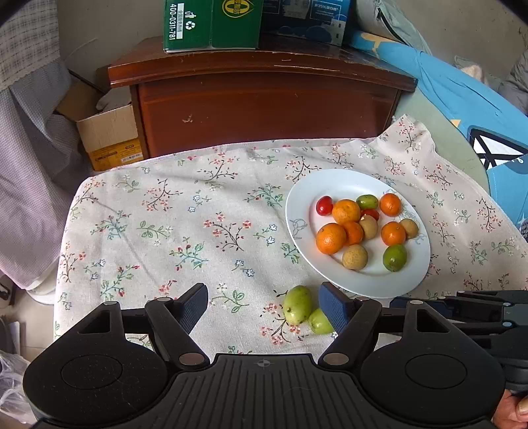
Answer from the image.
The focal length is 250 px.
[request] If you cropped rows off the top of the photo one at a time, which of the green fruit at pixel x=296, y=306 or the tomato at pixel x=323, y=207 would disappear first?
[reply] the tomato
[request] Suppose the image were accidentally flipped left-to-right. On which side of centre would the floral cloth at pixel x=151, y=228 then be, left or right?
[reply] right
[request] If this photo were flipped top-to-bottom, on which side of centre would the floral cloth at pixel x=151, y=228 be: left or right?
[reply] left
